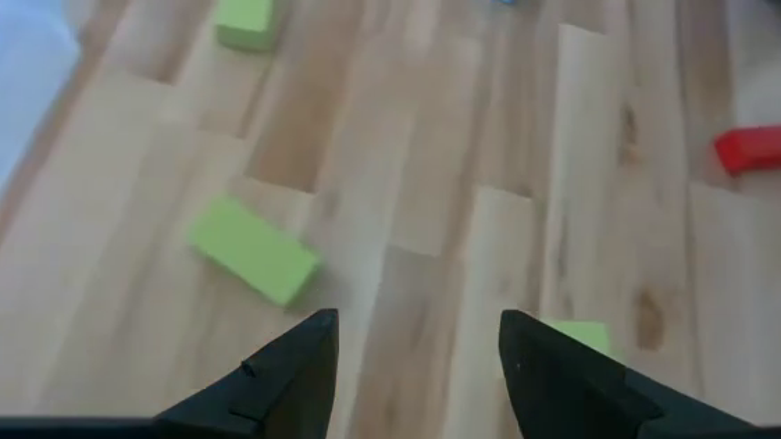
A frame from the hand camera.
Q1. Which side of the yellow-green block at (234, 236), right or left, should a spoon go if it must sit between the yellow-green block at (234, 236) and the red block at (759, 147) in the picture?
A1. right

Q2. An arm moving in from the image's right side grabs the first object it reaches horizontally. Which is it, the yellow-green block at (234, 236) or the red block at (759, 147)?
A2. the red block

